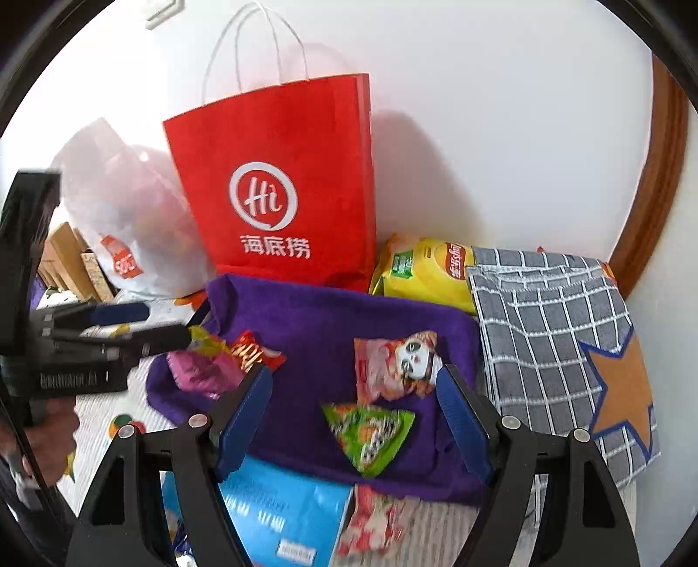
The red paper bag @ <279, 196> sits 10.1 inches from the camera.
The z-distance from the camera to the grey checked cloth @ <558, 331> is 10.4 inches.
The straight-line distance between the grey checked cloth @ <558, 331> and the spot at <357, 75> is 13.7 inches.
A string stretched from the pink panda packet @ <392, 366> to the purple cloth @ <314, 323> would measure 5.0 inches.
The range from the camera to the pink panda packet @ <392, 366> is 9.4 inches.
The distance between the lens and the green triangular packet @ <371, 432> is 7.8 inches.
As the crow flies, the blue packet @ <279, 510> to the green triangular packet @ <371, 432> is 3.9 inches.
